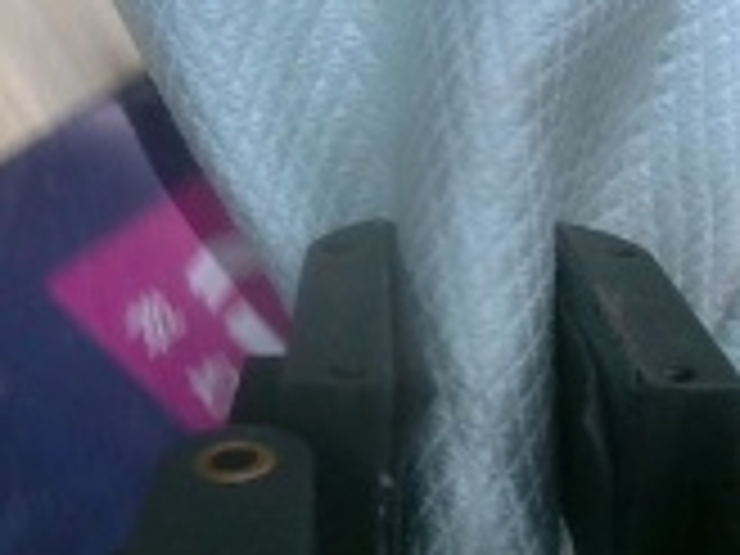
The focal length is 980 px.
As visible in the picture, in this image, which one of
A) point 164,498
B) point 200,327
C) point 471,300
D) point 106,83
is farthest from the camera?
point 106,83

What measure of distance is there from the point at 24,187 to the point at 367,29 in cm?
4.8

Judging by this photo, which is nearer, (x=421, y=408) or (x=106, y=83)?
(x=421, y=408)

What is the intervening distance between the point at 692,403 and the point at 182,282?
65mm

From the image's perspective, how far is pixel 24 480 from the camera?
0.105 meters

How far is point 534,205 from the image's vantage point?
0.088 m

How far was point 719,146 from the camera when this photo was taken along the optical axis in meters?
0.106

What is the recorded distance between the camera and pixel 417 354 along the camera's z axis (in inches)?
3.44

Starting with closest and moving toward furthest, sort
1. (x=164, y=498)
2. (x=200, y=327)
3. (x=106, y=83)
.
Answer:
(x=164, y=498)
(x=200, y=327)
(x=106, y=83)

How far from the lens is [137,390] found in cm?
11.0

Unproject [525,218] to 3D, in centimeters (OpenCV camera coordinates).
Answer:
(1.4, -0.5, 8.7)

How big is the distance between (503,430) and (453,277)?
14 millimetres

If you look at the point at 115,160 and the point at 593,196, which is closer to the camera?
the point at 593,196

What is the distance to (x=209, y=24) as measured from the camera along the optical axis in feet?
0.324

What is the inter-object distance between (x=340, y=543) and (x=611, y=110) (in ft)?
0.176

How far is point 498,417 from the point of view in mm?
84

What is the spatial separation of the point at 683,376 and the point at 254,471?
0.104 feet

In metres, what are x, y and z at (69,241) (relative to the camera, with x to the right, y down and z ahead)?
(-0.035, -0.004, 0.116)

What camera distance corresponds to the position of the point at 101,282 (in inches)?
4.51

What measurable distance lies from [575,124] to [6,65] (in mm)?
81

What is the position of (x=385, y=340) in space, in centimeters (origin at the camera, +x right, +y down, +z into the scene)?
(0.1, 0.5, 7.6)

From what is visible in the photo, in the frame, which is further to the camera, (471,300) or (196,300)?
(196,300)

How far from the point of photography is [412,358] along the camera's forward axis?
88 mm
